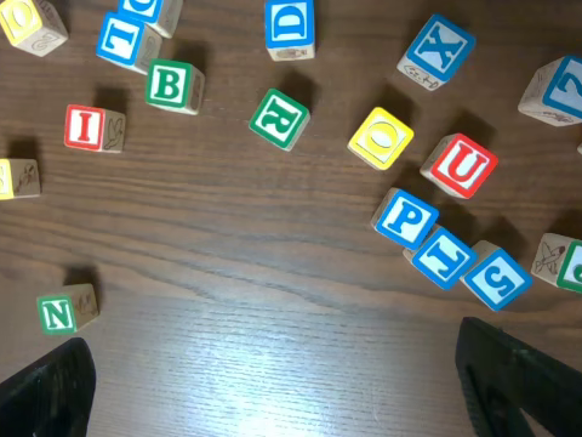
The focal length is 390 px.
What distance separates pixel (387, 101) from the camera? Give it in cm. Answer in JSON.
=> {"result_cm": 27.6}
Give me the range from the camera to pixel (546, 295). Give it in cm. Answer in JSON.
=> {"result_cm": 28.2}
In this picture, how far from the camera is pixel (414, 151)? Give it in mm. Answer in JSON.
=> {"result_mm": 278}
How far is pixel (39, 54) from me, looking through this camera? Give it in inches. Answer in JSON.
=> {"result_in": 11.4}
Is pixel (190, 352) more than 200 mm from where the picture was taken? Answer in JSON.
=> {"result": true}
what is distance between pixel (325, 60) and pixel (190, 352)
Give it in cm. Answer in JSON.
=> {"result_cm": 24.5}
